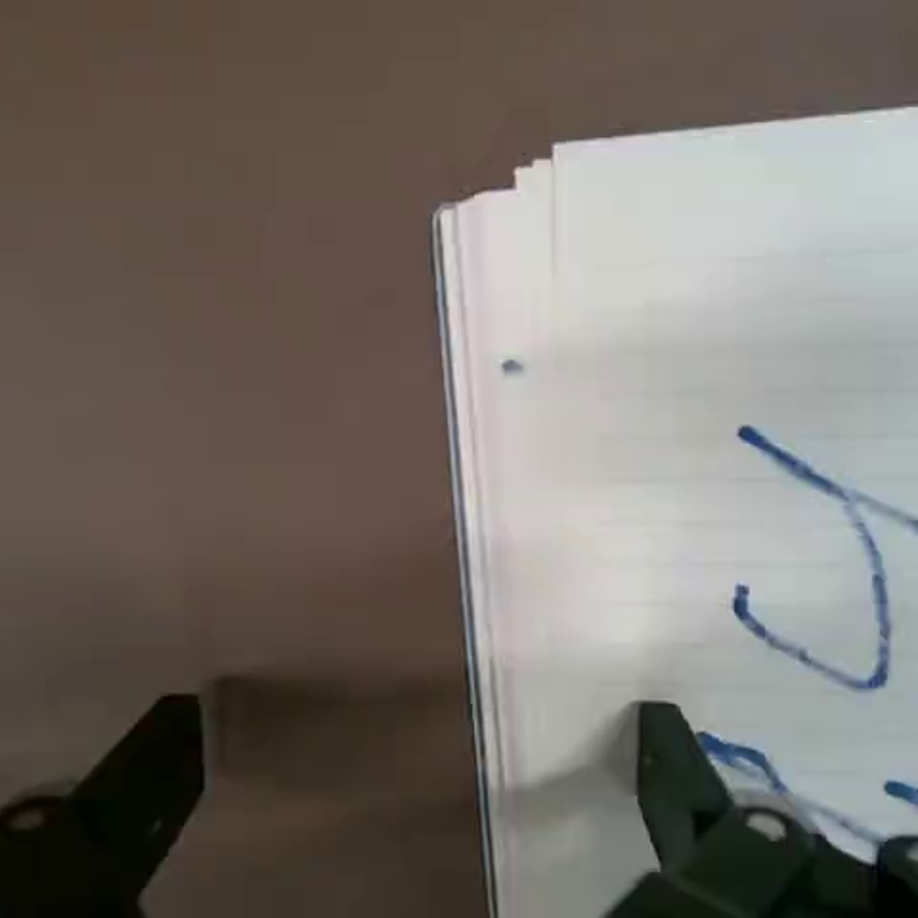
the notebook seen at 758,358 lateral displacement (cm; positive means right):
6
